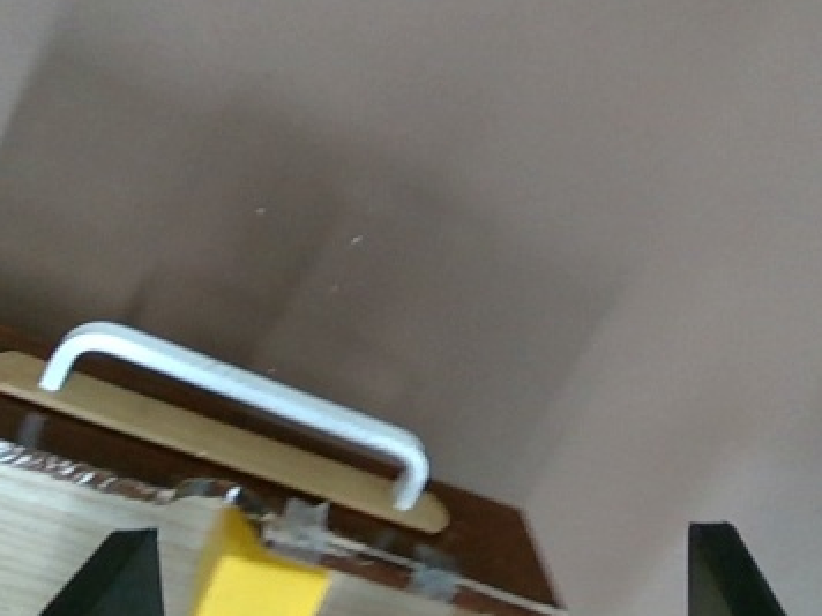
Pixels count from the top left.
If the image's left-right axis were kept as is, which side of the yellow block @ (257, 601) would the white handle @ (114, 340) be on: right or left? Return JSON.

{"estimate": "left"}

Does moving the yellow block @ (257, 601) to the image centre require decreasing its x-coordinate? Return JSON.

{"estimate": "no"}

